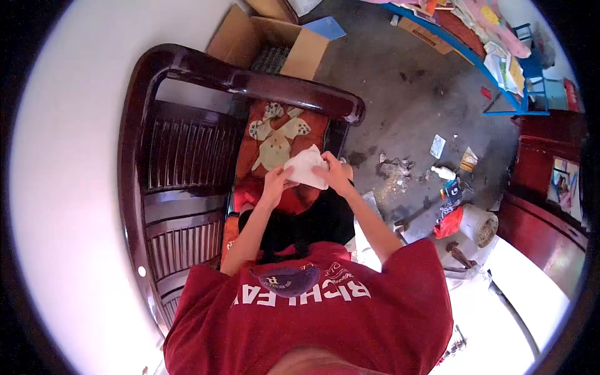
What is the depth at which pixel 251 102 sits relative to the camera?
2.675 ft

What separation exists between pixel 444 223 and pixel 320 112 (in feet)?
4.000

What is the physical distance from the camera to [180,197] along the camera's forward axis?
2.228 feet

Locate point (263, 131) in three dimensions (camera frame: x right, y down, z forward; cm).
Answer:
(-17.2, -24.3, 86.4)

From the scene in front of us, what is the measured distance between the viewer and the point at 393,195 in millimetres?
1196

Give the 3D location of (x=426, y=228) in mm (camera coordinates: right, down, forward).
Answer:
(930, 331, 1175)

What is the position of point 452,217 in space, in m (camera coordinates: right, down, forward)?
(1.156, 0.255, 1.110)

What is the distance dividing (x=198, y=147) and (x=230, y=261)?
0.505 meters

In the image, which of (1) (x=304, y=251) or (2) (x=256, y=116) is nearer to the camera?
(1) (x=304, y=251)

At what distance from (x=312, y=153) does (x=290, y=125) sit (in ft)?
1.033

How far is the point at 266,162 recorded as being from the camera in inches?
35.58

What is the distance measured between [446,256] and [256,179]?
1481 mm

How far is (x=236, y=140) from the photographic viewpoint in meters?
0.862

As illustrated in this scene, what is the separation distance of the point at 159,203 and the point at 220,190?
331 millimetres

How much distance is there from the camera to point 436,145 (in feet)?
3.512

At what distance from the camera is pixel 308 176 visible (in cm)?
54.9

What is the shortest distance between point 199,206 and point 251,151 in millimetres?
360

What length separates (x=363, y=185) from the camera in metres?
1.215

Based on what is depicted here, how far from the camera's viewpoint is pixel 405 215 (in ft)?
3.909
